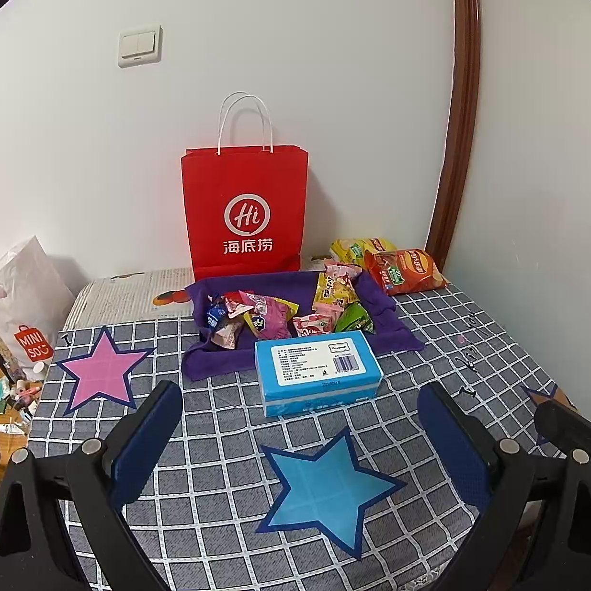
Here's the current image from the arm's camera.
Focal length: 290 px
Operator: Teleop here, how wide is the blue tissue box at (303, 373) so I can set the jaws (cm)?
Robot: 9.9
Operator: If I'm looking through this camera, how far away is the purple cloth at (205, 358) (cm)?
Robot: 39.5
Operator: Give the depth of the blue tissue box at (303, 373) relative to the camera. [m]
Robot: 0.356
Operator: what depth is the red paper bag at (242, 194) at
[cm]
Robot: 49.1
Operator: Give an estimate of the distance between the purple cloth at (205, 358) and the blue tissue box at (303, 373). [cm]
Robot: 14.4
